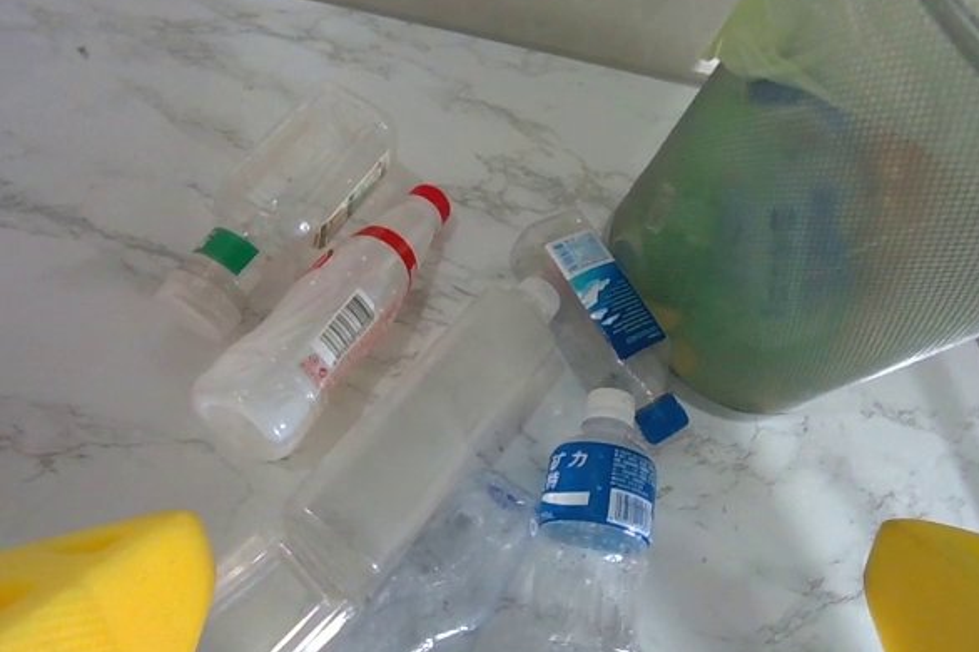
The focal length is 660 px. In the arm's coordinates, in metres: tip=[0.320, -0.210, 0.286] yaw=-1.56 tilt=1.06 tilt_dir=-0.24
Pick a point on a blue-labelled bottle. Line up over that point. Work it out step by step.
Blue-labelled bottle: pixel (593, 517)
Where the gripper would land: (317, 643)
Error right in the image ~ 0.125 m
Error up in the image ~ 0.064 m
Image right, in the arm's axes = (cos(yaw), sin(yaw)) = (cos(-1.56), sin(-1.56)) = (0.011, -1.000)
Image up, in the arm's axes = (-sin(yaw), cos(yaw)) = (1.000, 0.011)
Move = error right * image right + error up * image up = 0.125 * (0.011, -1.000) + 0.064 * (1.000, 0.011) = (0.065, -0.124) m
Target = tip + move = (0.320, -0.210) + (0.065, -0.124) = (0.385, -0.334) m
Length of the move = sqrt(0.065**2 + (-0.124)**2) = 0.140 m
Lined up before moving (within 0.02 m)? 0.140 >= 0.02, so no
